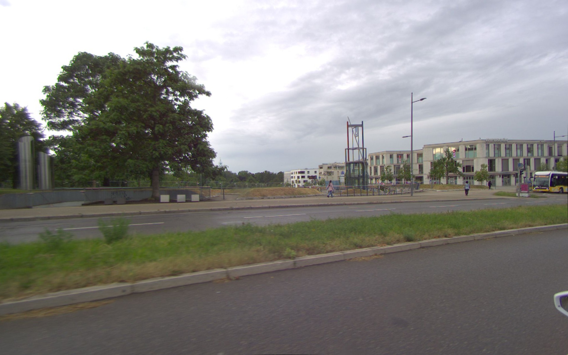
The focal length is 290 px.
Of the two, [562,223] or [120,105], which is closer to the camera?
[562,223]

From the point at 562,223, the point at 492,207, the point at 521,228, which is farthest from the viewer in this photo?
the point at 492,207

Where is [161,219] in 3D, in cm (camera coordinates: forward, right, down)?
(1040, -445, 137)

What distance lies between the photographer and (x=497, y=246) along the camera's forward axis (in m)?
6.58

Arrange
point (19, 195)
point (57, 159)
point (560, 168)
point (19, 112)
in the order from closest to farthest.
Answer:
point (19, 195) < point (57, 159) < point (19, 112) < point (560, 168)

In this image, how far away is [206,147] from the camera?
19918 mm

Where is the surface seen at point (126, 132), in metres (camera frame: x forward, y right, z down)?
(17.71, -9.69, -2.79)

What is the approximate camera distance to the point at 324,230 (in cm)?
712

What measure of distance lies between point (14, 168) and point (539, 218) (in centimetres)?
4010

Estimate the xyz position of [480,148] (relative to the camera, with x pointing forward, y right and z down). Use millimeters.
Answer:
(79825, 53163, -8144)

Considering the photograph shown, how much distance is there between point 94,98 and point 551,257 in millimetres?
24259

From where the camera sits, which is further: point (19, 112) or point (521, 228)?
point (19, 112)

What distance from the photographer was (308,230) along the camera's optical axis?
277 inches

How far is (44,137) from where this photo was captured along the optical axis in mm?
32405

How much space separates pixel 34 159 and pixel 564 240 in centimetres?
4207

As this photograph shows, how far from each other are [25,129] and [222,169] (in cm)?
2321

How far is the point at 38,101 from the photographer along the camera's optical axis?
2854 centimetres

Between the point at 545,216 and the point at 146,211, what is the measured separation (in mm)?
15410

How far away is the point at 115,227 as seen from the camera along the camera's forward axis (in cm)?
573

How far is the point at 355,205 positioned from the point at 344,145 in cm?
3551

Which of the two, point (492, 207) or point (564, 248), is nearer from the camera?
point (564, 248)

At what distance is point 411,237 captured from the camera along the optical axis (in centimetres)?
665

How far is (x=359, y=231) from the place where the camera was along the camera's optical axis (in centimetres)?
719
